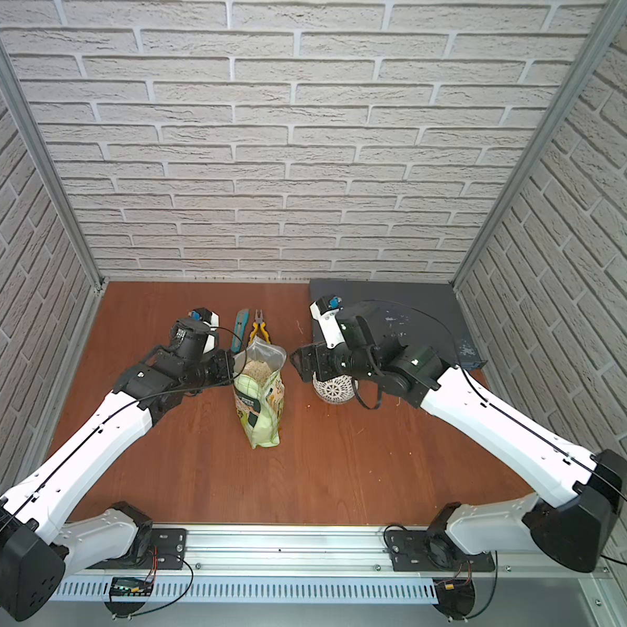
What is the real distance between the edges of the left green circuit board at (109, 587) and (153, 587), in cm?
8.9
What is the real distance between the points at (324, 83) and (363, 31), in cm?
11.4
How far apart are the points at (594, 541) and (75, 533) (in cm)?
62.0
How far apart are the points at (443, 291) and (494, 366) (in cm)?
29.6
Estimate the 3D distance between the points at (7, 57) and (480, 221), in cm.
122.6
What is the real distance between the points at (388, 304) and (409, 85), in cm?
55.5
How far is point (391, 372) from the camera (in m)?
0.53
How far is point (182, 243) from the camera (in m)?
1.16
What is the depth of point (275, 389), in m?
0.83
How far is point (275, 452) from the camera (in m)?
0.89
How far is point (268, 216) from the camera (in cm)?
108.9
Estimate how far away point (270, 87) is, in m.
0.83
